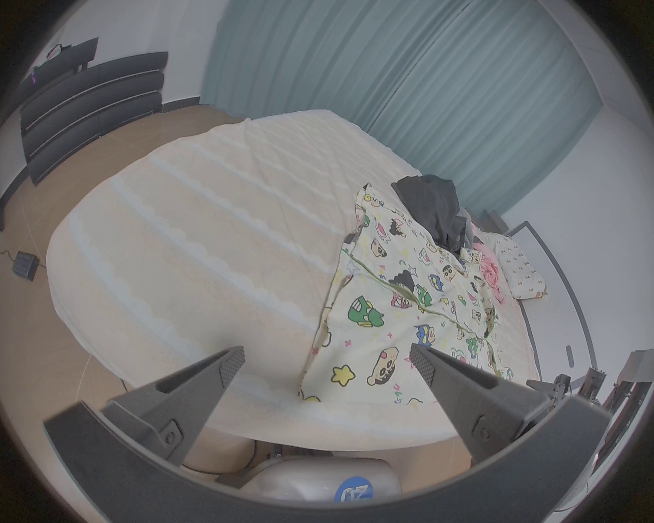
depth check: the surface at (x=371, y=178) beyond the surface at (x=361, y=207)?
yes

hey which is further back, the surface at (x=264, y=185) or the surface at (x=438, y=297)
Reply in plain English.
That would be the surface at (x=438, y=297).

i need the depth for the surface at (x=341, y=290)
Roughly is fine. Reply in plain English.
Depth: 21 cm.

